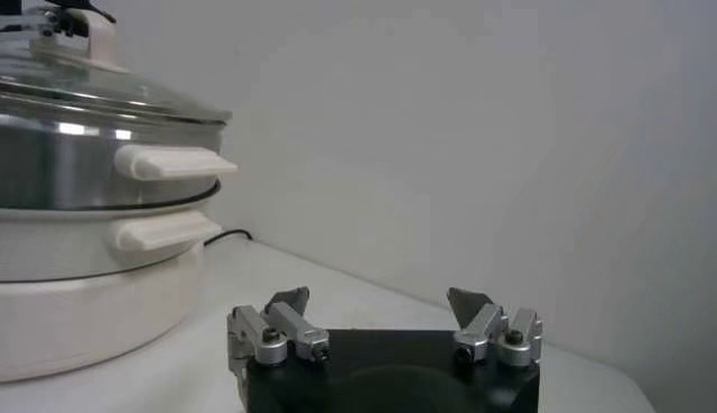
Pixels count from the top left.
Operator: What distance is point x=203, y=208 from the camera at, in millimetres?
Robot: It's roughly 356 millimetres from the lens.
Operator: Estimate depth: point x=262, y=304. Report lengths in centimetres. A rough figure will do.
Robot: It's about 48 centimetres away.
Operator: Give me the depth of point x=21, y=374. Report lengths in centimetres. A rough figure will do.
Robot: It's roughly 28 centimetres from the lens.
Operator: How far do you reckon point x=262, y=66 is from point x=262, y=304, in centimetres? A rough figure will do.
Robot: About 41 centimetres, straight-line.
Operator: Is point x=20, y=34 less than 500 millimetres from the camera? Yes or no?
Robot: yes
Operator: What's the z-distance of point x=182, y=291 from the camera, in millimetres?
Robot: Looks like 364 millimetres.
